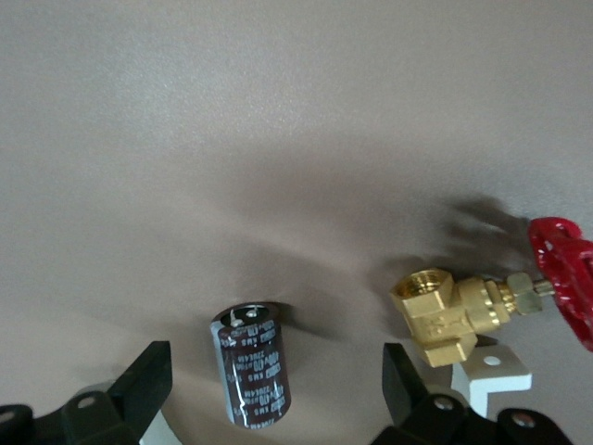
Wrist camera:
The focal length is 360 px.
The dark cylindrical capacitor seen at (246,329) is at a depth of 14.7 cm.
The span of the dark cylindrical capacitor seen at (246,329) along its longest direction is 5.3 cm.
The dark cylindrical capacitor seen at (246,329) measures 2.8 cm across.
